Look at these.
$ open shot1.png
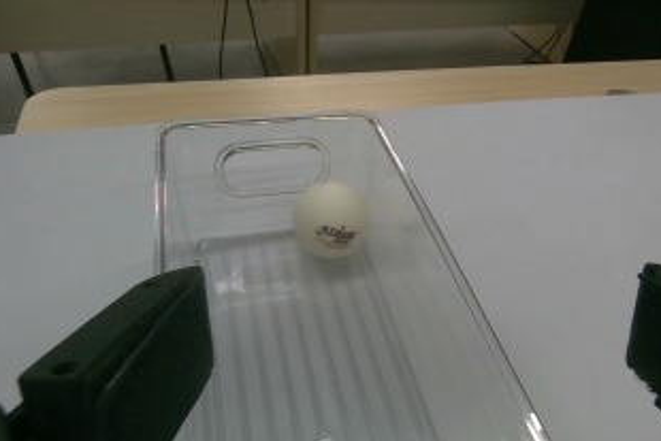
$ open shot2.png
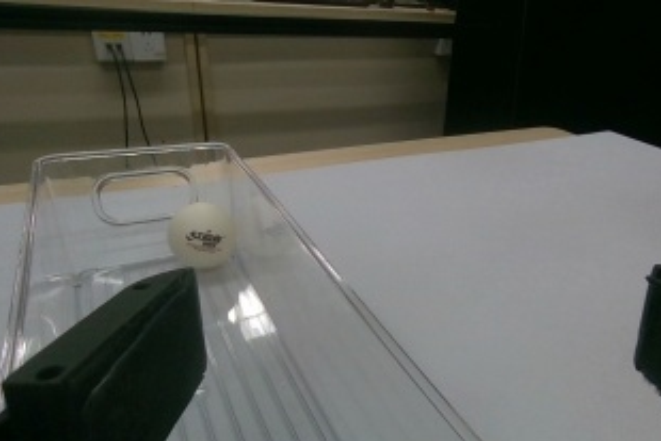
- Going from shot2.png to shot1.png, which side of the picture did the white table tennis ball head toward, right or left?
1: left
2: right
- 2: right
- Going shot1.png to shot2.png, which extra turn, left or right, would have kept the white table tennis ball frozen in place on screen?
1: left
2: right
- 1: left
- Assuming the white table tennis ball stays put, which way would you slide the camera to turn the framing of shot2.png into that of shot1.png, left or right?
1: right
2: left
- 2: left
